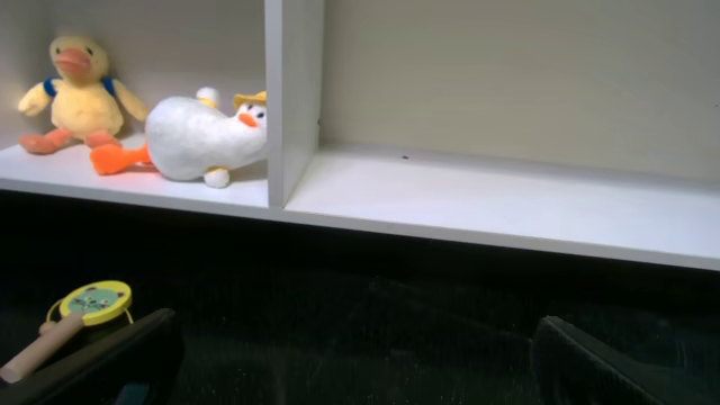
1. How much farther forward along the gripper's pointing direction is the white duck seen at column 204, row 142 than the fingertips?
~212 millimeters
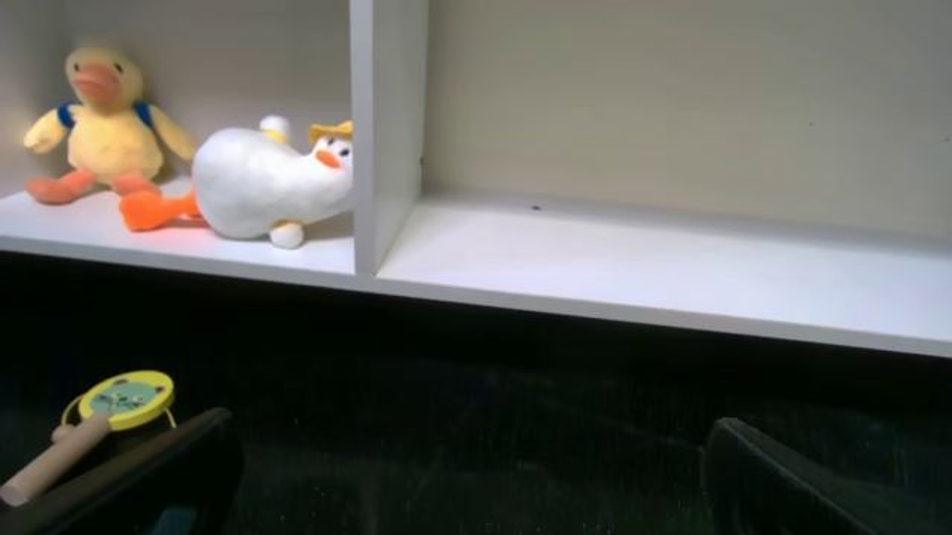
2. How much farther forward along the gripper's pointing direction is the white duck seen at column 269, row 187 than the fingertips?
~212 millimeters
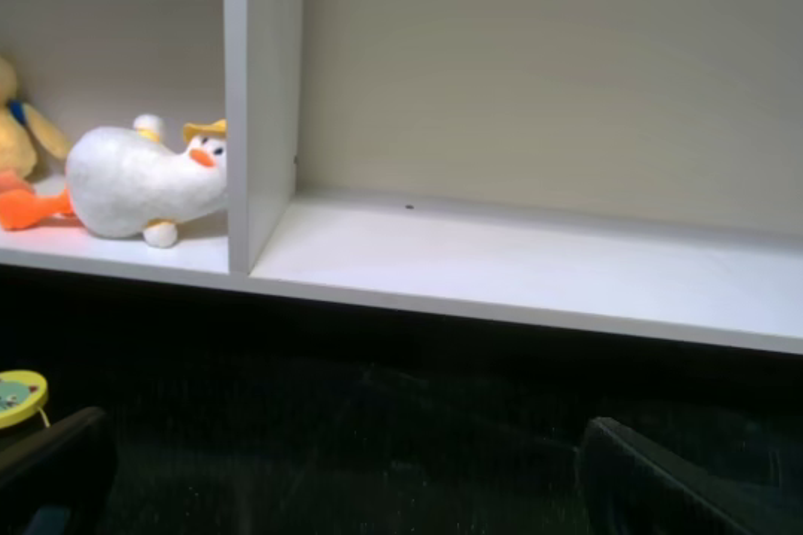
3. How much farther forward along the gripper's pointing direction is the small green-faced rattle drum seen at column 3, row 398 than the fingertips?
~123 millimeters
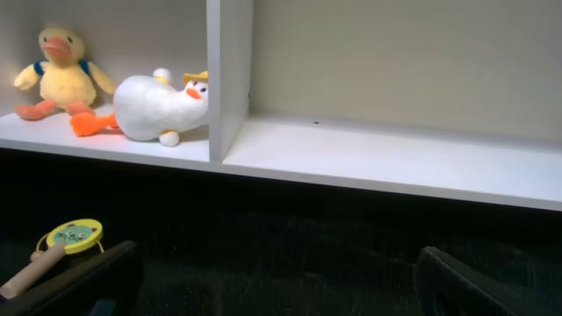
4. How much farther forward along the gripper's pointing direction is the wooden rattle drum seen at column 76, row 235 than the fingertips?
~123 millimeters
